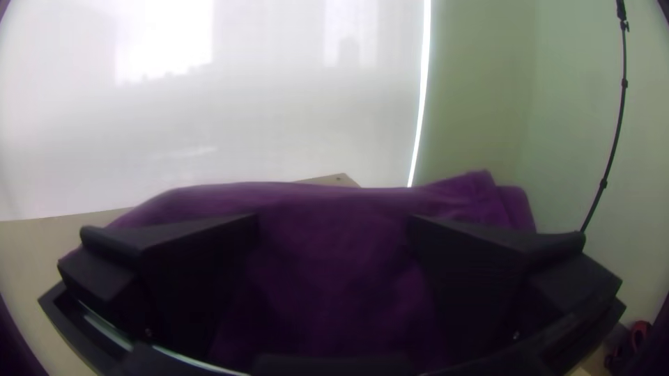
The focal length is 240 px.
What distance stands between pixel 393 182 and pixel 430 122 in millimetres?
202

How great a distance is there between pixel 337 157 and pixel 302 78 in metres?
0.20

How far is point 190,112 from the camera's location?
0.38 meters

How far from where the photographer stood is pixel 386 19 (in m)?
0.49

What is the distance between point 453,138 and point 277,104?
1.417ft

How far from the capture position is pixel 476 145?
49.4 cm

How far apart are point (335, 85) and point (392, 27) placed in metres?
0.21

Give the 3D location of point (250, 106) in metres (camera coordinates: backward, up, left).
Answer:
(-0.431, 0.101, 0.161)

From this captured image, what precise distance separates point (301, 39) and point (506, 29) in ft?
1.44

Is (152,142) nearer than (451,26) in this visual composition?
Yes

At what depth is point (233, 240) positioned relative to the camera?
8.0 cm

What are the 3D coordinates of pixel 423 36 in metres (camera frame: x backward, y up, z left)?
(-0.550, 0.330, -0.237)

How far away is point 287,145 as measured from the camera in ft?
1.61

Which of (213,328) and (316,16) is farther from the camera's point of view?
(316,16)

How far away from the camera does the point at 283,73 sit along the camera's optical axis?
0.44 m

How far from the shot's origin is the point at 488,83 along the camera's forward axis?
43.4cm

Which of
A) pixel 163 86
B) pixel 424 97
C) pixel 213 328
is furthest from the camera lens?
pixel 424 97

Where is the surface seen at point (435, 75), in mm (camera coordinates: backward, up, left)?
(-572, 225, -269)

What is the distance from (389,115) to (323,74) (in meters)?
0.21

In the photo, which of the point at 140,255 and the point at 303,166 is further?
the point at 303,166

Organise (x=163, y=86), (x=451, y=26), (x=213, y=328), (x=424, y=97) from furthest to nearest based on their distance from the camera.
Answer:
1. (x=424, y=97)
2. (x=451, y=26)
3. (x=163, y=86)
4. (x=213, y=328)

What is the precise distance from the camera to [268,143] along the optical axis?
47.3 cm

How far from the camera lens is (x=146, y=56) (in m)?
0.30
